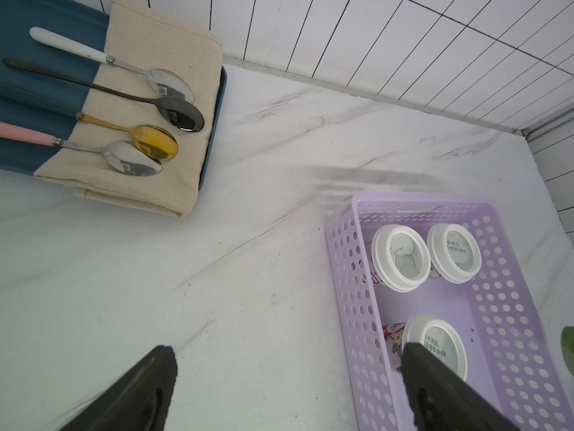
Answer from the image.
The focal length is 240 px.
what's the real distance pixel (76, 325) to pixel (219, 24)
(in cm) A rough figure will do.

38

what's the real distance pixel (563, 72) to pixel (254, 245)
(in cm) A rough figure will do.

75

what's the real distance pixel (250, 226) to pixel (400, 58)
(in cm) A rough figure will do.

39

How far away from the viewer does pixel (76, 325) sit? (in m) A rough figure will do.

0.21

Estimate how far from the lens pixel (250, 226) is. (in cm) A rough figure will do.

30

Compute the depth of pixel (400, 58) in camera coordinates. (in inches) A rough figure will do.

17

